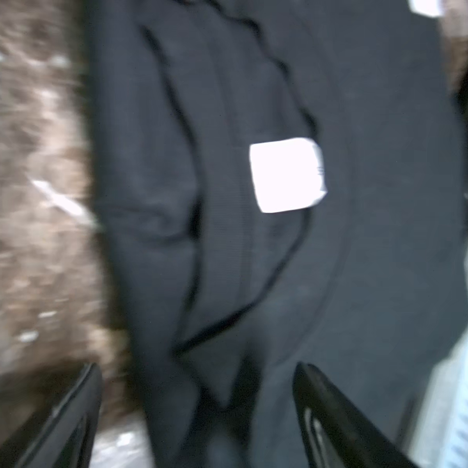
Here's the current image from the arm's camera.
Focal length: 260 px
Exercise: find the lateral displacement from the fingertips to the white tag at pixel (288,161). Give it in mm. 41 mm right
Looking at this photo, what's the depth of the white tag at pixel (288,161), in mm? 117 mm
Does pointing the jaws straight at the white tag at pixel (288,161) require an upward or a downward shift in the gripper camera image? Up
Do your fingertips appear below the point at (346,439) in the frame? No
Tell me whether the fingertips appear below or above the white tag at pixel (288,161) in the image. Below
